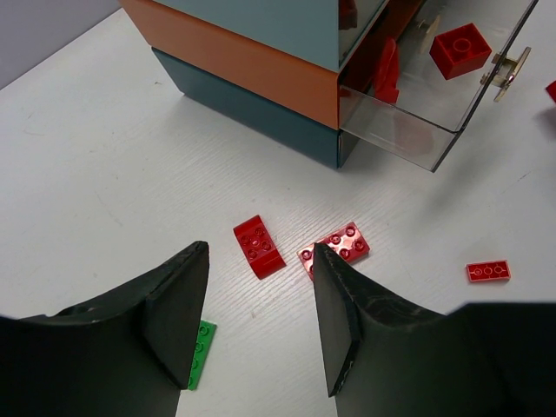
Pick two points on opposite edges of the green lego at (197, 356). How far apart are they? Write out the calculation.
Physical size: about 6.4 cm
Opposite edges: (187, 388), (209, 322)
Size in pixels = sqrt((209 - 187)^2 + (388 - 322)^2) = 70 px
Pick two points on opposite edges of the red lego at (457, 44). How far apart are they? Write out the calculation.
Physical size: about 3.7 cm
Opposite edges: (452, 29), (468, 72)
Size in pixels = sqrt((468 - 452)^2 + (72 - 29)^2) = 46 px
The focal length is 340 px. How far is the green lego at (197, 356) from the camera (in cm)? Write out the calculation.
Distance = focal length * physical size / size in pixels = 340 * 6.4 / 70 = 31.1 cm
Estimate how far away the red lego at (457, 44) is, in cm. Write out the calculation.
Distance = focal length * physical size / size in pixels = 340 * 3.7 / 46 = 27.3 cm
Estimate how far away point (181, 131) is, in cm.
42.8
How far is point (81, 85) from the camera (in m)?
0.485
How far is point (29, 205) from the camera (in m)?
0.437
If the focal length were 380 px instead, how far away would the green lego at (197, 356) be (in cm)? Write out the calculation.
Distance = focal length * physical size / size in pixels = 380 * 6.4 / 70 = 34.7 cm
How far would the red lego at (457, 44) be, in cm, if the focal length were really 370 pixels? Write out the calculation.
Distance = focal length * physical size / size in pixels = 370 * 3.7 / 46 = 29.8 cm
